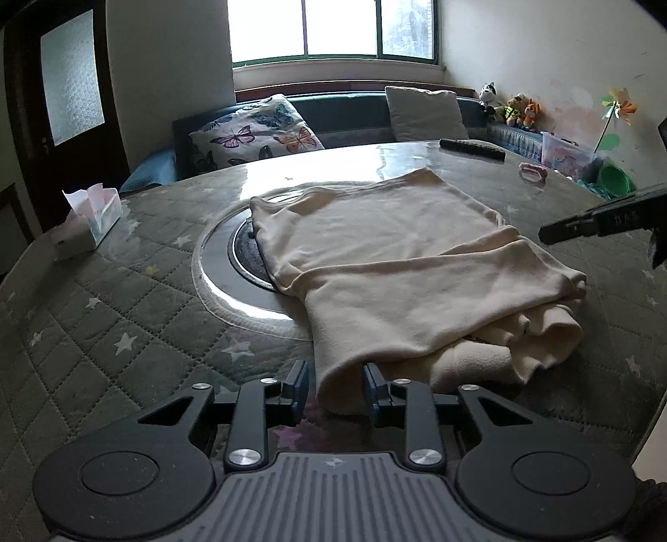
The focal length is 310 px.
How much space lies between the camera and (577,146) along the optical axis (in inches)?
53.35

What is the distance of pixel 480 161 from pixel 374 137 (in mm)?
1548

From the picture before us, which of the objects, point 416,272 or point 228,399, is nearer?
point 228,399

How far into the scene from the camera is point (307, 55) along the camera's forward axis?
2147 mm

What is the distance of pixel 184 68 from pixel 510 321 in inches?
83.01

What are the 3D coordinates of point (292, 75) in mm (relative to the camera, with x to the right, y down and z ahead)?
(-364, -1816, 2108)

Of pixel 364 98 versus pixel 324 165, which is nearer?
pixel 324 165

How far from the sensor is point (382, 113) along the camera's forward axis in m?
1.861

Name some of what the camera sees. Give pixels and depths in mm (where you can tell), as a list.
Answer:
- tissue box [90, 222]: 336 mm
- remote [473, 149]: 638 mm
- round inset plate [232, 259]: 316 mm
- cream shirt [383, 254]
- table [125, 317]: 246 mm

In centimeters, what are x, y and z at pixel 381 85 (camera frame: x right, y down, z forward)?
(39.0, -177.1, 219.8)

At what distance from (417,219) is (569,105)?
7.483ft

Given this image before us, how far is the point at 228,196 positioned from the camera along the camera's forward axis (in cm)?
44.6

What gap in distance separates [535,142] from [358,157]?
1.957 metres

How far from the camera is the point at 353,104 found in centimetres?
177.5

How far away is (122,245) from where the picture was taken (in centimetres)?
35.4

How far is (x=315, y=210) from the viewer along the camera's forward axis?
0.388m

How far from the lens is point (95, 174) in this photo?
1.581 meters

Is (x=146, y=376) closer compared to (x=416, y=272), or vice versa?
(x=146, y=376)
